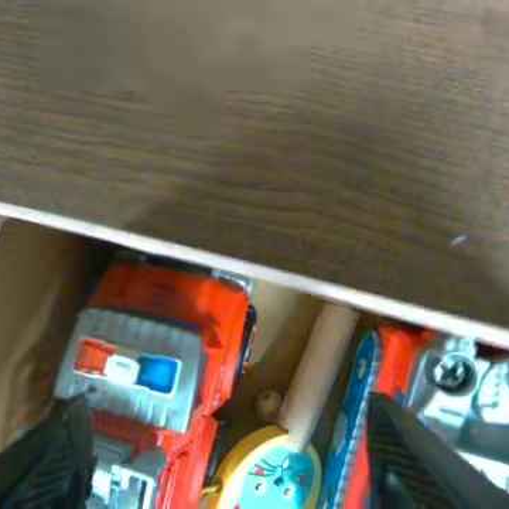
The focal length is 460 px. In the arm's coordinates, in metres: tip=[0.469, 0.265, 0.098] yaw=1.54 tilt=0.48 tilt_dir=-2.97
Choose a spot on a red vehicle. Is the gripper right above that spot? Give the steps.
Red vehicle: pixel (153, 359)
Spot straight below the gripper: (236, 362)
Offset right in the image ≈ -0.021 m
Offset up in the image ≈ 0.005 m
Image right, in the arm's axes = (cos(yaw), sin(yaw)) = (cos(1.54), sin(1.54)) = (0.031, 1.000)
Image up, in the arm's axes = (-sin(yaw), cos(yaw)) = (-1.000, 0.031)
Move = offset right · image right + offset up · image up = -0.021 · (0.031, 1.000) + 0.005 · (-1.000, 0.031) = (-0.006, -0.021) m
Goal = tip + move = (0.469, 0.265) + (-0.006, -0.021) = (0.463, 0.244) m
Distance to move = √((-0.006)² + (-0.021)²) = 0.022 m
Lined up (within 0.02 m)? 0.022 ≥ 0.02, so no
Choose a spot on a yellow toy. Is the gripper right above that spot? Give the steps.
Yellow toy: pixel (262, 474)
Spot straight below the gripper: (236, 362)
Offset right in the image ≈ 0.009 m
Offset up in the image ≈ -0.044 m
Image right, in the arm's axes = (cos(yaw), sin(yaw)) = (cos(1.54), sin(1.54)) = (0.031, 1.000)
Image up, in the arm's axes = (-sin(yaw), cos(yaw)) = (-1.000, 0.031)
Move = offset right · image right + offset up · image up = 0.009 · (0.031, 1.000) + (-0.044) · (-1.000, 0.031) = (0.044, 0.008) m
Goal = tip + move = (0.469, 0.265) + (0.044, 0.008) = (0.513, 0.273) m
Distance to move = √(0.044² + 0.008²) = 0.045 m
Lined up (within 0.02 m)? 0.045 ≥ 0.02, so no
